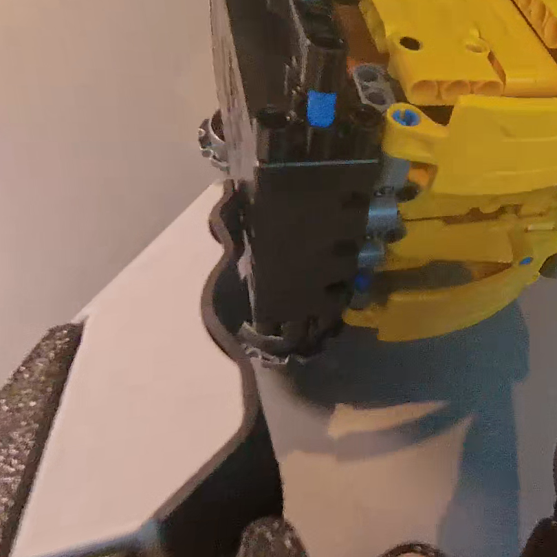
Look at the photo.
Input: If you stretched a string from the surface at (488, 252) straight to the surface at (280, 351), how long would it be in cm?
Output: 5.7 cm.
Input: how much further is the surface at (280, 351) than the surface at (556, 159) from the cam
I need it in cm.
Output: 4.6 cm.
Input: What is the distance between the camera and the surface at (428, 513) in cm?
Output: 16.4 cm.
Input: In the actual world, the surface at (381, 376) is how far from the surface at (86, 335) in cm?
Output: 11.3 cm.
Input: How much extra depth does the surface at (488, 252) have over the surface at (86, 335) in cm?
Output: 2.5 cm.
